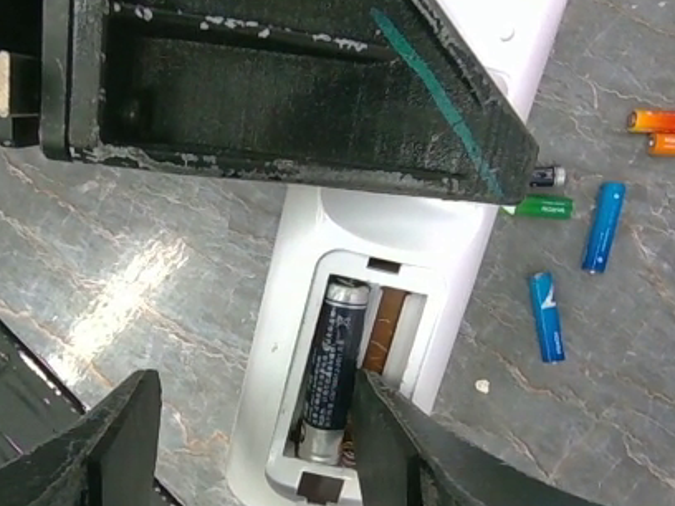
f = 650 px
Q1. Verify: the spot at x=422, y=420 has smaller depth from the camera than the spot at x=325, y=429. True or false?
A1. True

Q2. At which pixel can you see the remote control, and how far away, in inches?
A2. x=306, y=473, 5.8 inches

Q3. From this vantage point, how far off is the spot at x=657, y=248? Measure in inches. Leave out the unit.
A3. 12.9

